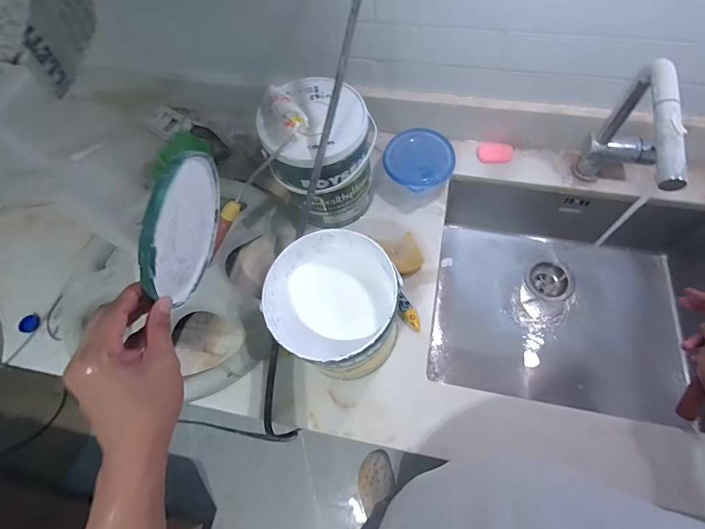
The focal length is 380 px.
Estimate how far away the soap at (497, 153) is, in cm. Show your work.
Edge pixels: (476, 153), (513, 153)
Actual size ~ 7.9 cm
Size in the image = 513 - 476 = 37 px
Distance from the camera = focal length * actual size / size in the image = 380 * 7.9 / 37 = 81.1 cm
